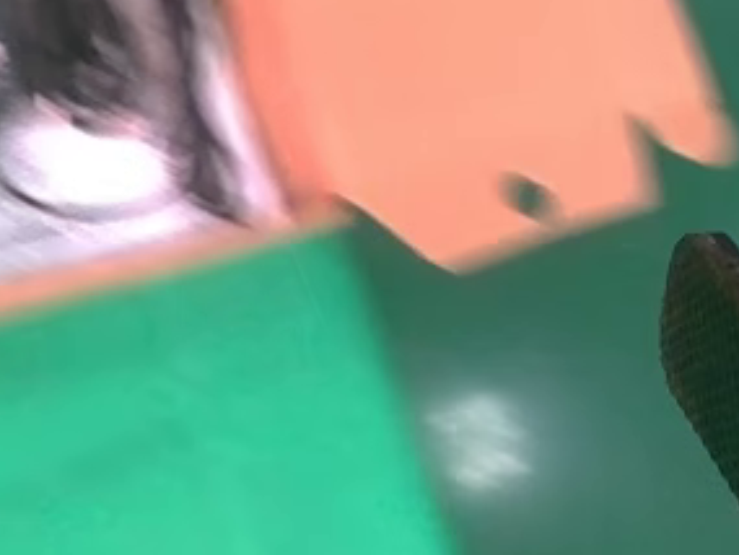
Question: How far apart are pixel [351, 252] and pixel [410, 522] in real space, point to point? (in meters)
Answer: Approx. 0.127m

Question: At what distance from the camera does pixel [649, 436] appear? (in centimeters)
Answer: Approx. 60.7cm

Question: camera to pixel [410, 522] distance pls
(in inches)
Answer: Approx. 20.8in

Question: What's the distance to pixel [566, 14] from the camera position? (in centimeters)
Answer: Approx. 58.9cm

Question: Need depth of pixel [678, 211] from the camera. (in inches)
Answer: Approx. 24.5in

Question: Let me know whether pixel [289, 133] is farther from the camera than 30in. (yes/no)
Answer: No

